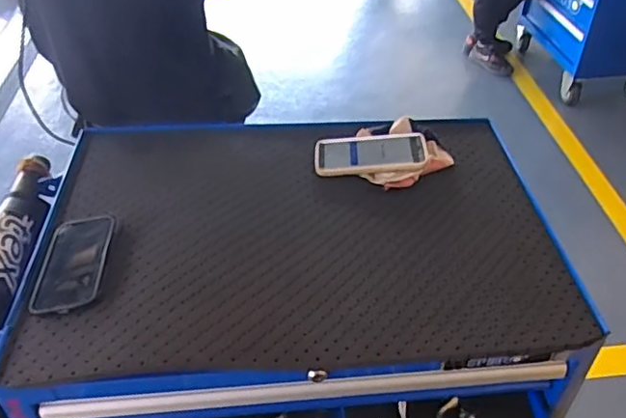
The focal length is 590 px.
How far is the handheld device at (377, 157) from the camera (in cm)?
90.8
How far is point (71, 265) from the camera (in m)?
0.709
